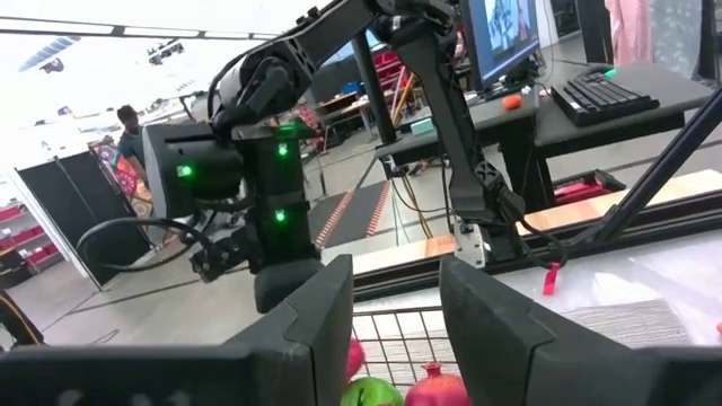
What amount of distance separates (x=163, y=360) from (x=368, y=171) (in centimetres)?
473.8

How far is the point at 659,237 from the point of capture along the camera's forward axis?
49.8cm

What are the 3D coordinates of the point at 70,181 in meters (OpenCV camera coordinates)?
(-3.680, -0.316, 4.526)

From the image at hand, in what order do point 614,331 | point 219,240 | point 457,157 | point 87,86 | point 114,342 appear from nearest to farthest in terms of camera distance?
1. point 219,240
2. point 614,331
3. point 457,157
4. point 114,342
5. point 87,86

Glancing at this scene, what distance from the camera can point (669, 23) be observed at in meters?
2.674

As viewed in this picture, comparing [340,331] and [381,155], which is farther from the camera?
[381,155]

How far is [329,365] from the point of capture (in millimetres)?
70

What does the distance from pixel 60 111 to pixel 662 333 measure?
6073 mm

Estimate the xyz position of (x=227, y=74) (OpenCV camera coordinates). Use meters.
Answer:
(-0.126, -0.121, 0.336)

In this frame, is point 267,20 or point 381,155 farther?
point 267,20

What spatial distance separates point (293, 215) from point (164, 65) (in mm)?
5718

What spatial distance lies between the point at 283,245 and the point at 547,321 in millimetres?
288

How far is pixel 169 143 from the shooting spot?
28.3cm

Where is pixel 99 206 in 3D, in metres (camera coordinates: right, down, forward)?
(-3.468, 0.010, 4.744)

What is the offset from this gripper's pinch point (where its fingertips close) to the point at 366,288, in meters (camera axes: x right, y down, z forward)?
(-0.007, 0.129, 0.550)

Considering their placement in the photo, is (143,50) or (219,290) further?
(143,50)

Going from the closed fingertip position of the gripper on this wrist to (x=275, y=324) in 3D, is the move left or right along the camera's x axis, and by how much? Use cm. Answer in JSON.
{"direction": "left", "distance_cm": 2.6}

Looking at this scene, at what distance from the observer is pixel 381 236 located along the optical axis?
115.24 inches

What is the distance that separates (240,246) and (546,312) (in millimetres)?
300

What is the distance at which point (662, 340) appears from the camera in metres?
0.367

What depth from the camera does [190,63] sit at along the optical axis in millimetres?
5068

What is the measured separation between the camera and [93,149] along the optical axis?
15.698 ft

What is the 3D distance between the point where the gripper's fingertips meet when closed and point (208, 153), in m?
0.239

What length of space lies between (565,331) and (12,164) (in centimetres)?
593.2

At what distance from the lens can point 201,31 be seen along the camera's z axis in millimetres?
4441

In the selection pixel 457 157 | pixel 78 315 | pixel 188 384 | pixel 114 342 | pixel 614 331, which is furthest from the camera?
pixel 78 315

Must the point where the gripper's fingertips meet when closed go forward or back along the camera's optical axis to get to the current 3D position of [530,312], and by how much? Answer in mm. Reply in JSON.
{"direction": "back", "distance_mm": 40}
